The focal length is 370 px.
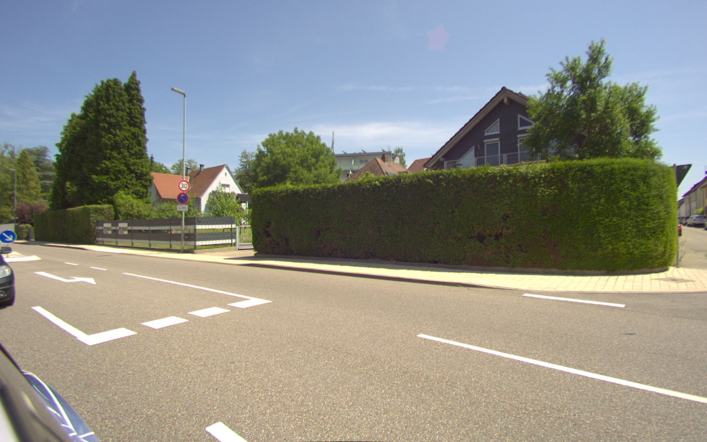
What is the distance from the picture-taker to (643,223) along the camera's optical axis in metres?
9.45

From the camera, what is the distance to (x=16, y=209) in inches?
1713

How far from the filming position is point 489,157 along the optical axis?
2282 cm

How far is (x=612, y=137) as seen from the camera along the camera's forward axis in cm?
1364

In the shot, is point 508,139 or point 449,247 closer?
point 449,247

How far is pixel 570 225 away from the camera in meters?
9.25

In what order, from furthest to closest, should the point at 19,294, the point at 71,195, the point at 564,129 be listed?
the point at 71,195 > the point at 564,129 > the point at 19,294

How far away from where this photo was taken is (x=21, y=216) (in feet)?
142

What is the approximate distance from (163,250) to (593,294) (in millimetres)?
19785

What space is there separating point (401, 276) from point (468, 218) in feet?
7.91

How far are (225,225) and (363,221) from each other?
10.7m

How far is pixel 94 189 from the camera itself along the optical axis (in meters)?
30.4

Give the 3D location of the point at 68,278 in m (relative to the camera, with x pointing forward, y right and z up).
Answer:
(10.66, -8.12, -1.66)

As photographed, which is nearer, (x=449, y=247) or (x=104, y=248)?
(x=449, y=247)

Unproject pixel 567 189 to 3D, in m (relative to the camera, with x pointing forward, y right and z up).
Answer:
(9.29, 5.56, 0.74)

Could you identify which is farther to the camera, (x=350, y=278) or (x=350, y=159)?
(x=350, y=159)

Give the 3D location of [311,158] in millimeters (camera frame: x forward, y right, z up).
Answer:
(59005, -5908, 9490)

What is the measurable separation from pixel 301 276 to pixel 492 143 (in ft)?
56.6

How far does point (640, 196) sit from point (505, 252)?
367 cm

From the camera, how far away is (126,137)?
102 feet

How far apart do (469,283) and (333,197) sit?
574 cm

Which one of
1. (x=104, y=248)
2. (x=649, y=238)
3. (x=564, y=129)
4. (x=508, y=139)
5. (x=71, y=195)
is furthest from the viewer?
(x=71, y=195)

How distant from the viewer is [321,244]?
12832mm
